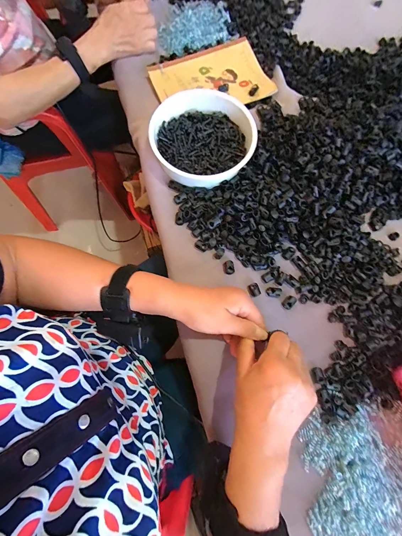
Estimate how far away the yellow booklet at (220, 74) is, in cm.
47.9
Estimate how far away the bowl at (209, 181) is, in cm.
41.1
